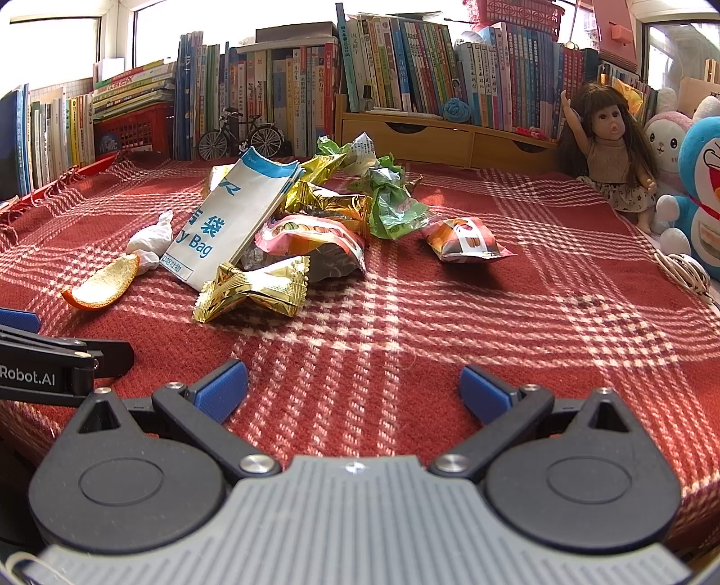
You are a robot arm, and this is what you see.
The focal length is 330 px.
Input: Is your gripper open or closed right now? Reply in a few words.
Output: It is open.
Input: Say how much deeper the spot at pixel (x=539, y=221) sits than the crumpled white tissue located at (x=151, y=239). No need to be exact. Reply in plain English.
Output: The spot at pixel (x=539, y=221) is 5 in farther back.
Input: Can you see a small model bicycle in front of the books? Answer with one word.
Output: Yes
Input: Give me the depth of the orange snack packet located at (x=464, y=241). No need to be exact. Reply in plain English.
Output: The orange snack packet located at (x=464, y=241) sits about 9 in away.
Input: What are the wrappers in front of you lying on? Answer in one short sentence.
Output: They are lying on a red and white patterned cloth.
